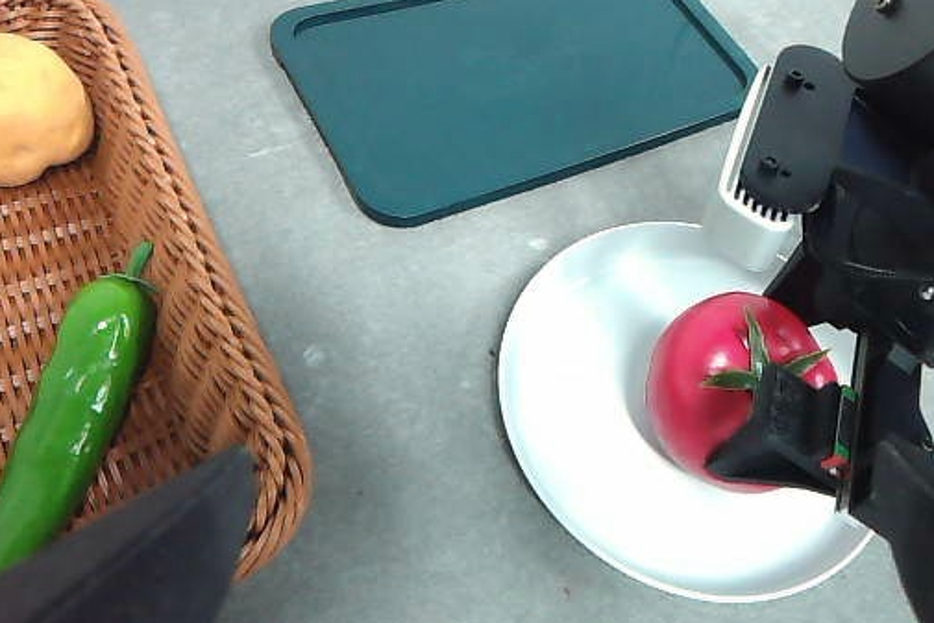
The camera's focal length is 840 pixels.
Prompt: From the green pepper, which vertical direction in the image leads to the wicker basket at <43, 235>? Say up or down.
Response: up

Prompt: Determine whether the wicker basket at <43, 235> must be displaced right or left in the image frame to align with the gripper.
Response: right

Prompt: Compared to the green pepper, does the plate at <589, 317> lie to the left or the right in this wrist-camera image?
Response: right

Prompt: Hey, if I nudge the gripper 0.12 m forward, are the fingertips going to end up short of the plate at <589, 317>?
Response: Yes

